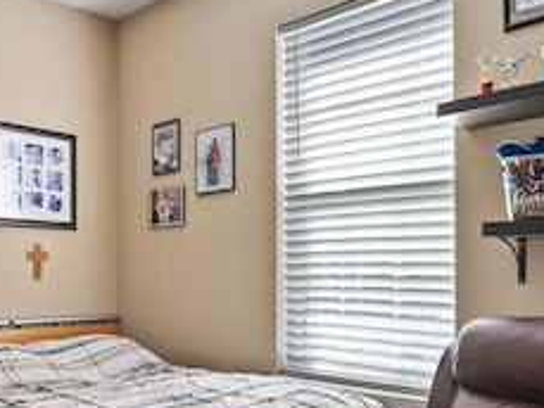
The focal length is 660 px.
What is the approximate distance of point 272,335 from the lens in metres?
3.49

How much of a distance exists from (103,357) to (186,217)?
974mm

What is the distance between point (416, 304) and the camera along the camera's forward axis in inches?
118

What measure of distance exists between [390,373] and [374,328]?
8.4 inches

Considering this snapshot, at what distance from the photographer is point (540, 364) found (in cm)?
212

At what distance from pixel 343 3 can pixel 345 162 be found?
0.75 m

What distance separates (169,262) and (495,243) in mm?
1979

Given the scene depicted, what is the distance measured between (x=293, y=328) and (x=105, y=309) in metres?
1.51

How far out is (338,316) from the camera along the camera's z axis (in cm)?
325

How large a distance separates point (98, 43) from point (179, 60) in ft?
2.33

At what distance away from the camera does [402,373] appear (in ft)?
9.86

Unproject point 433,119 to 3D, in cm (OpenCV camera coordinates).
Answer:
(66, -35, 302)

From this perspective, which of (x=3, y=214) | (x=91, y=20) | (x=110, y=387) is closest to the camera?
(x=110, y=387)

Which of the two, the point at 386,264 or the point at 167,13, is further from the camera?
the point at 167,13

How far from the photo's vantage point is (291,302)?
347cm

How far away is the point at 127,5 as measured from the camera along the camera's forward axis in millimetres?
4351

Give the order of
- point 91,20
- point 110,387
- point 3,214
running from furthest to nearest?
point 91,20, point 3,214, point 110,387

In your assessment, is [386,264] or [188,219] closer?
[386,264]

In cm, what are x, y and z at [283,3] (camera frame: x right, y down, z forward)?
(3, -103, 362)

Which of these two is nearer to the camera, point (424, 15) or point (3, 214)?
point (424, 15)

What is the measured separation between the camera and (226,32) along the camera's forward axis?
12.7ft

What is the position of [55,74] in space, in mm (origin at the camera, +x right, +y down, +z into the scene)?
(-1392, -820, 4157)

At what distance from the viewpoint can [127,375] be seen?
3.42 m
